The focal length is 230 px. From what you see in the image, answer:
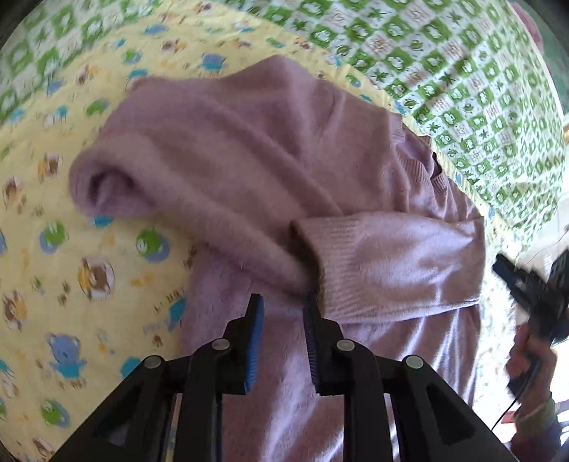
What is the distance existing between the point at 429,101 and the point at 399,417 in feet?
1.54

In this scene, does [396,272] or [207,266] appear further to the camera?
[396,272]

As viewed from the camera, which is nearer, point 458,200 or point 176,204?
point 176,204

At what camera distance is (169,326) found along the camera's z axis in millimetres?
123

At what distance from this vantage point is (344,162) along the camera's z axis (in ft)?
0.73

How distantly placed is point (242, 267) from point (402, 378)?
4.25 inches

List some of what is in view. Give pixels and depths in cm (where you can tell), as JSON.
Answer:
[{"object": "fuzzy lilac sweater", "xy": [287, 160], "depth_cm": 17.5}, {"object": "ribbed cuff", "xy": [338, 265], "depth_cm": 16.5}, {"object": "yellow cartoon-print blanket", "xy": [65, 253]}, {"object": "quilt", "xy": [436, 49]}]

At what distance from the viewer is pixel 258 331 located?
0.295ft

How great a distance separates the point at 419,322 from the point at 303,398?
162mm

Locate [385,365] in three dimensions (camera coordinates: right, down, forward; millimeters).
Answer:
(38, 49, 68)

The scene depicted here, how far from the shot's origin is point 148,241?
13.6cm

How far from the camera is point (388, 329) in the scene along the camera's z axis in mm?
189

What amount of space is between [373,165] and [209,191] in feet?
0.58

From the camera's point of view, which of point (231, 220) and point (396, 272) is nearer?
point (231, 220)

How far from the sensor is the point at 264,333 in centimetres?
13.3

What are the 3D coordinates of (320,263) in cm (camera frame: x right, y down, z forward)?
(2.5, 2.2, 15.6)

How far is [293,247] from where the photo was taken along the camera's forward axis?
0.16 m

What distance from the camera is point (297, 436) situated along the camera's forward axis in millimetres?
114
